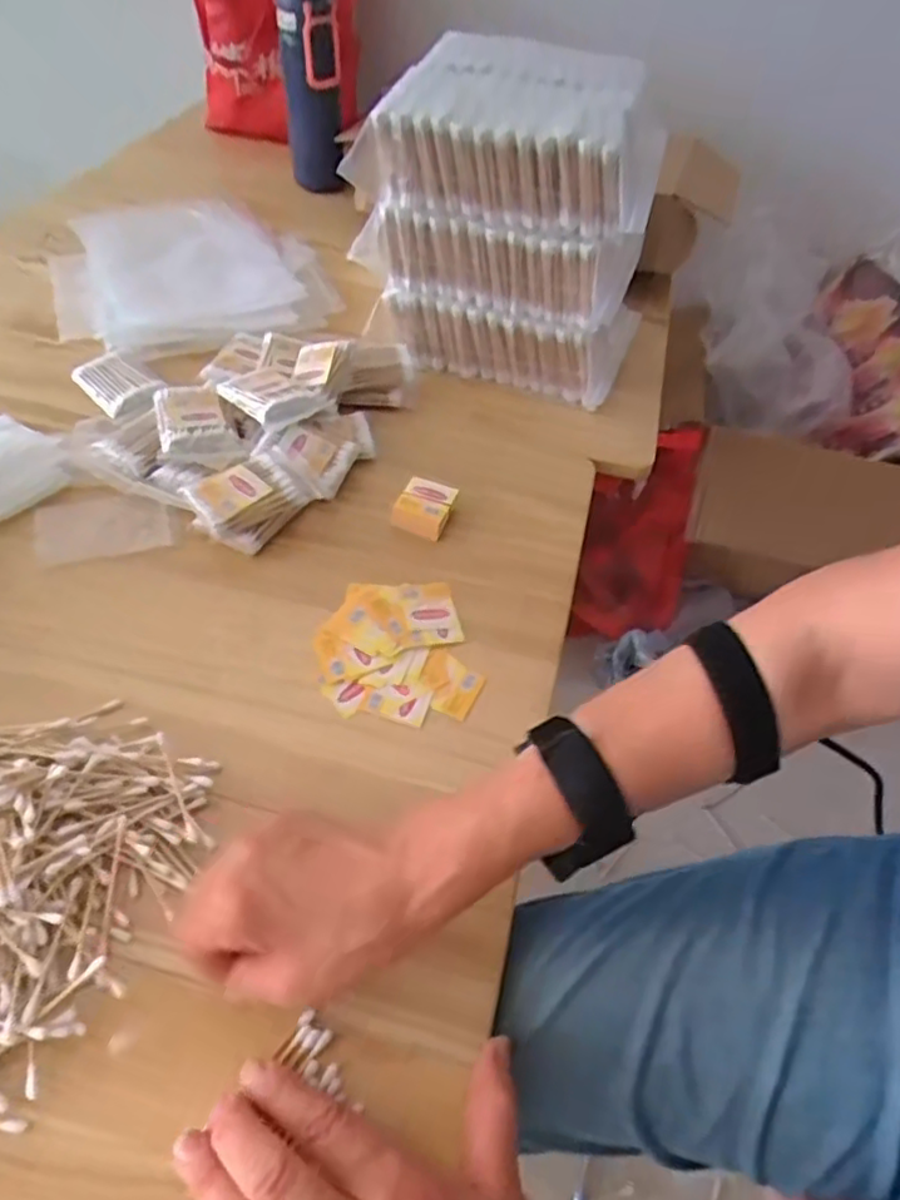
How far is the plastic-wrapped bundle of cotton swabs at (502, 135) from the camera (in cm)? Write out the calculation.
Edges: (367, 117), (660, 168)
Real span ≈ 25.7 cm
Span in the image = √((660 - 367)² + (168 - 117)²) = 297 px
Focal length ≈ 740 px
Depth = focal length × real span / span in the image = 740 × 25.7 / 297 = 64.0 cm
